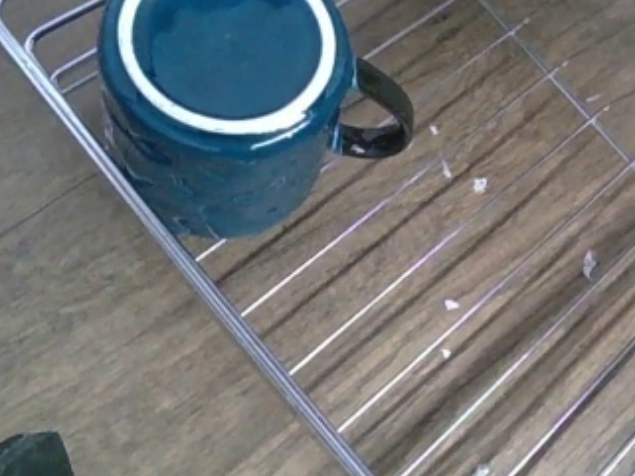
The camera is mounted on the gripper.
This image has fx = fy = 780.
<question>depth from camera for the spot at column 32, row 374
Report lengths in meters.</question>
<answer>0.328 m</answer>
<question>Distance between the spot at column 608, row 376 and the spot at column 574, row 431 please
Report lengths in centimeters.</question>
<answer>3.2 cm</answer>
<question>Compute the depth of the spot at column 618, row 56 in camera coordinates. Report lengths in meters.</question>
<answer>0.414 m</answer>
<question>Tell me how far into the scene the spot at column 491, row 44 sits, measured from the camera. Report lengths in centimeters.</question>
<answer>40.4 cm</answer>
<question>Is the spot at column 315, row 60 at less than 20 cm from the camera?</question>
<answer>No</answer>
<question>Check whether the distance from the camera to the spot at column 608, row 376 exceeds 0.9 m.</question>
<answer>No</answer>
